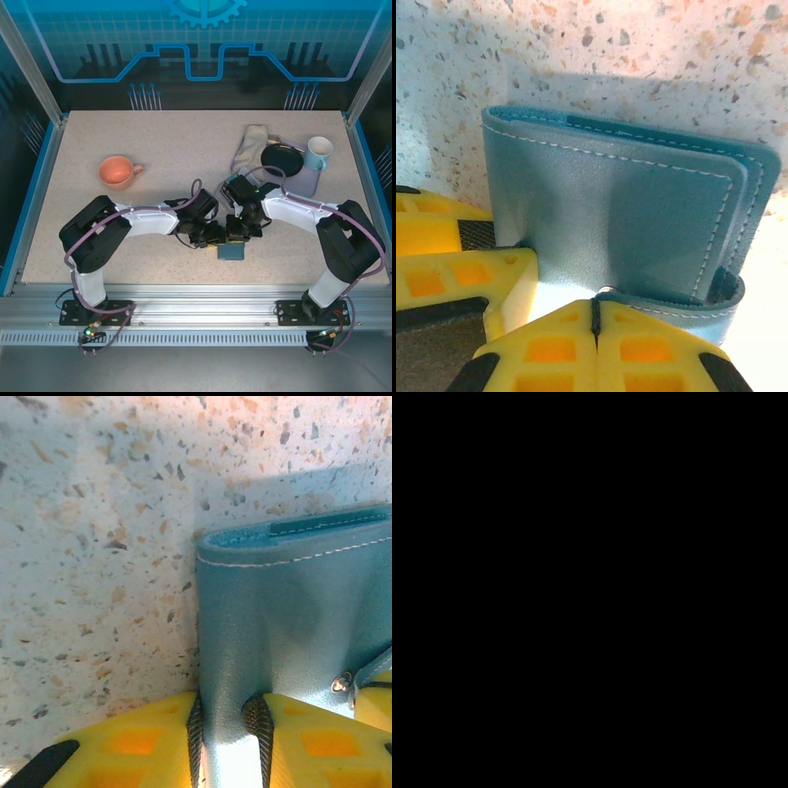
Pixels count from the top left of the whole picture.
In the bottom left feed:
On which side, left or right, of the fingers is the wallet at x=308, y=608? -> right
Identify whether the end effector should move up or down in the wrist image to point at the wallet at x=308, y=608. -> up
